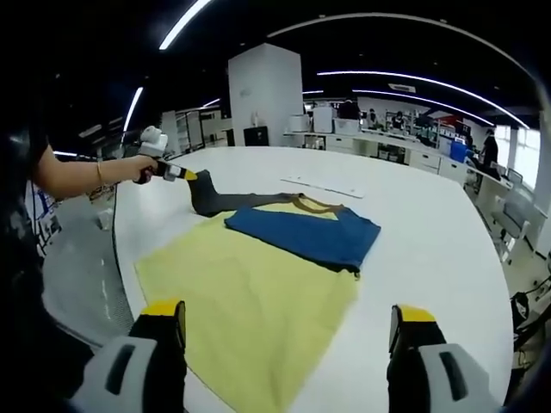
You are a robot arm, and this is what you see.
When the surface at (357, 178) and the surface at (329, 137) are compared by camera distance, the farther is the surface at (329, 137).
The distance from the camera to the surface at (200, 266) comes out to 29 centimetres.
The distance from the camera to the surface at (197, 139) is 534 centimetres.
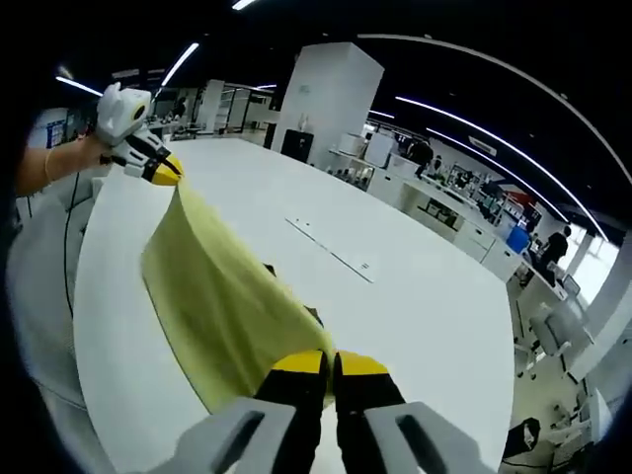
When the surface at (178, 135) and the surface at (302, 375) are compared by camera distance, the farther is the surface at (178, 135).
The distance from the camera to the surface at (278, 253) comes out to 43 centimetres.
The distance from the camera to the surface at (467, 185) is 440 centimetres.
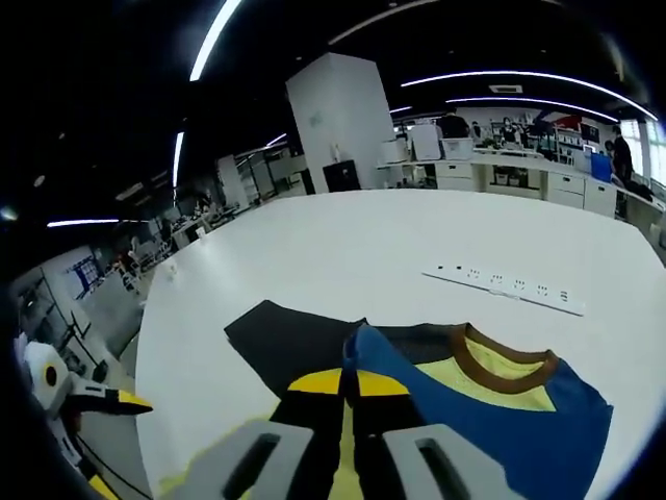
When the surface at (225, 167) and the surface at (173, 199) are compared by camera distance, the farther is the surface at (225, 167).
The distance from the camera to the surface at (531, 245) comes out to 34 centimetres.
The distance from the camera to the surface at (431, 231) is 50 centimetres.
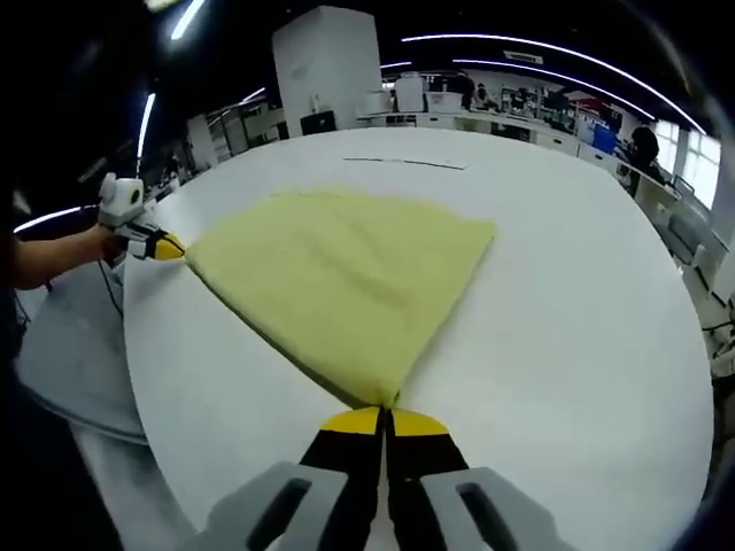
When the surface at (308, 404) and the surface at (217, 138) are compared by camera distance, the farther is the surface at (217, 138).
The distance from the camera to the surface at (404, 295) comes out to 17 centimetres.
The distance from the camera to the surface at (418, 311) is 16 centimetres.
